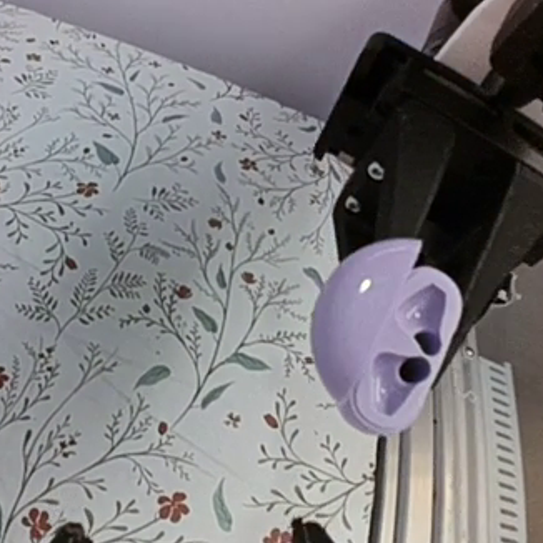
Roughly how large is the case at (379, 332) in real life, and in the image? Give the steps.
Actual size ≈ 4.7 cm
Opposite edges: (342, 411), (420, 246)
Size in pixels = √((420 − 342)² + (411 − 246)²) = 183 px
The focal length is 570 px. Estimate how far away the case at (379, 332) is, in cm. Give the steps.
Depth = focal length × actual size / size in pixels = 570 × 4.7 / 183 = 14.6 cm
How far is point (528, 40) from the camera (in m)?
0.122
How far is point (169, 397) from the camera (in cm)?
33.4
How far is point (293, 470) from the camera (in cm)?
32.2
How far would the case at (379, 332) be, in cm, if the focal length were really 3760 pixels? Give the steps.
Depth = focal length × actual size / size in pixels = 3760 × 4.7 / 183 = 96.6 cm
